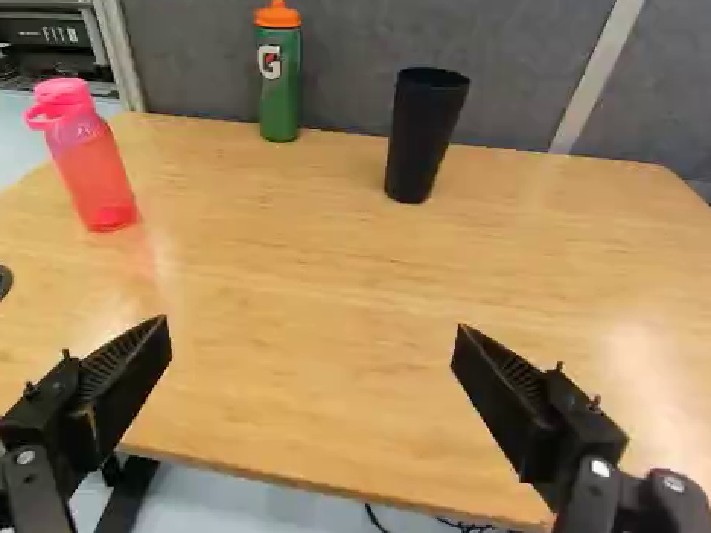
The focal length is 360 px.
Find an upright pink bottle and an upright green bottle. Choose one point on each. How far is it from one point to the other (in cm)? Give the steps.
Upright pink bottle: at (90, 171), depth ≈ 40.3 cm
Upright green bottle: at (282, 82), depth ≈ 60.3 cm
Offset across the image ≈ 27.4 cm
Depth offset = 60.3 - 40.3 = 20.0 cm
Straight-line distance = √(offset across the image² + depth offset²) = √(27.4² + 20.0²) = 33.9 cm
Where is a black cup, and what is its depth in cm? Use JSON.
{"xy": [425, 136], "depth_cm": 46.0}
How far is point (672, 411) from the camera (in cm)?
30.4
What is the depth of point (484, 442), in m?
0.28
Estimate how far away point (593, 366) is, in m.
0.34
